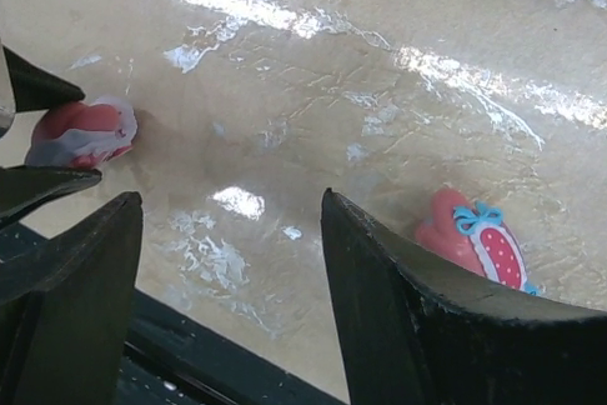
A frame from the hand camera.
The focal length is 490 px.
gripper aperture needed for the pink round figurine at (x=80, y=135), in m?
approx. 0.032 m
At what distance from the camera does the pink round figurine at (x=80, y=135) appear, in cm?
approx. 23.2 cm
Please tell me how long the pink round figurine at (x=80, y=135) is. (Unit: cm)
approx. 5.1 cm
